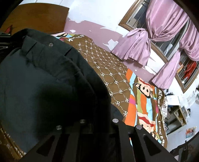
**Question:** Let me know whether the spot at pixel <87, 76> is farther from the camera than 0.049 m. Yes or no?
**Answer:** yes

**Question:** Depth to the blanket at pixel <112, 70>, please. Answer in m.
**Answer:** 0.558

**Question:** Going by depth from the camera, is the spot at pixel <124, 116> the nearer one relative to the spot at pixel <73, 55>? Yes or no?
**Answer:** no

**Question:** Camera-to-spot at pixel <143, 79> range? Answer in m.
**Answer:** 1.065

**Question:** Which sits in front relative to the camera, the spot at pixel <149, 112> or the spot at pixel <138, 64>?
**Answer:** spot at pixel <149, 112>

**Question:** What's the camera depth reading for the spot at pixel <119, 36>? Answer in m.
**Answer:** 0.853

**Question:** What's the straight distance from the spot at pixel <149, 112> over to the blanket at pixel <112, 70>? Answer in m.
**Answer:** 0.537

